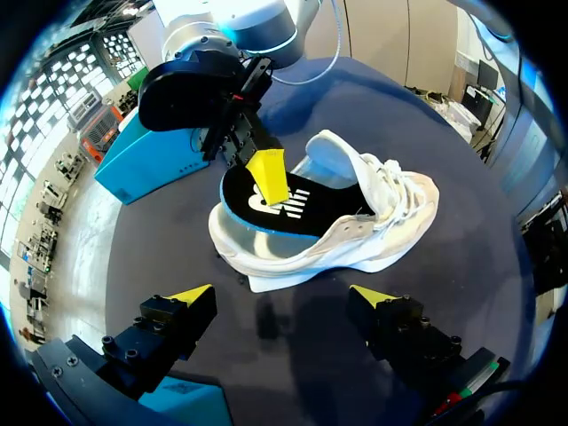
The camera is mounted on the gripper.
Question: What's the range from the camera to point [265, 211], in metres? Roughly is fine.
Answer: Maybe 0.13 metres.

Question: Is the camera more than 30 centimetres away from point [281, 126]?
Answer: yep

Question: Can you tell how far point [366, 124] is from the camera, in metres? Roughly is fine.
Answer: Around 0.35 metres.

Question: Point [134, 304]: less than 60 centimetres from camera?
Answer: yep

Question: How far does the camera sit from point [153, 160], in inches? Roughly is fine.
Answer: Close to 12 inches.

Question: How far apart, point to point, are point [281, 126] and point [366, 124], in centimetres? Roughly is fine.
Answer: The distance is about 19 centimetres.

